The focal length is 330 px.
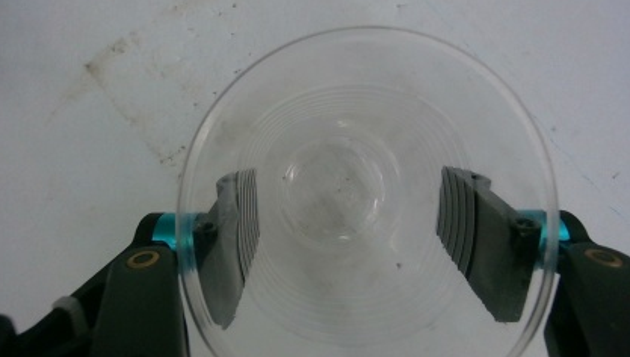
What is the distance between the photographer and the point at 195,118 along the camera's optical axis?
0.529 ft

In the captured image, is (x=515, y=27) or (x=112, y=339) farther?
(x=515, y=27)

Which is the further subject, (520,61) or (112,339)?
(520,61)

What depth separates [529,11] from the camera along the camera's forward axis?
0.172m

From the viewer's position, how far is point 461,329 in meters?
0.155

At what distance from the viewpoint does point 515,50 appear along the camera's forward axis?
17.0 cm

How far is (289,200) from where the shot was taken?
6.21 inches

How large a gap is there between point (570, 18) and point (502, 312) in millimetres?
176

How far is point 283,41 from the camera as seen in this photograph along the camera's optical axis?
0.166m

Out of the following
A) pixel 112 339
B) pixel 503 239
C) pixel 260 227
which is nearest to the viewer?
pixel 112 339

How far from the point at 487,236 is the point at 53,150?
188mm

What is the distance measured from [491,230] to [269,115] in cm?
11.4

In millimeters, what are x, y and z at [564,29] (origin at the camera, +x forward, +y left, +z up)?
(172, -131, 78)

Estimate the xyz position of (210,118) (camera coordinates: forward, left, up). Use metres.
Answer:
(0.161, 0.051, 0.029)

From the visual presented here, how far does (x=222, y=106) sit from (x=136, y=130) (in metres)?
0.044

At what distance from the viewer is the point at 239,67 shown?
16.4 centimetres

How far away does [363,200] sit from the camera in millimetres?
160
